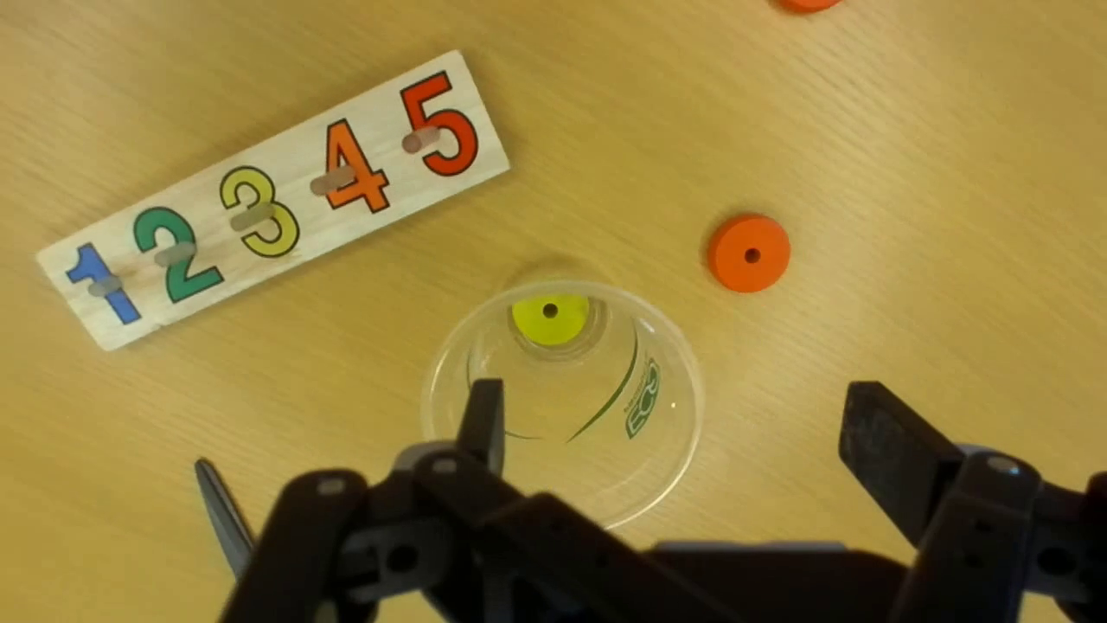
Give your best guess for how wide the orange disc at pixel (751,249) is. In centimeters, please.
3.8cm

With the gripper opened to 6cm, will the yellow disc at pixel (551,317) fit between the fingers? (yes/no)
yes

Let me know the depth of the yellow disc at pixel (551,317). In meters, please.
0.314m

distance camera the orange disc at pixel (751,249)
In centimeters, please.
30.2cm

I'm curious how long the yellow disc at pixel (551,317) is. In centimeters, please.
3.6cm

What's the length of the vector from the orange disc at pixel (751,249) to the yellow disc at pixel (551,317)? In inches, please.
4.0in

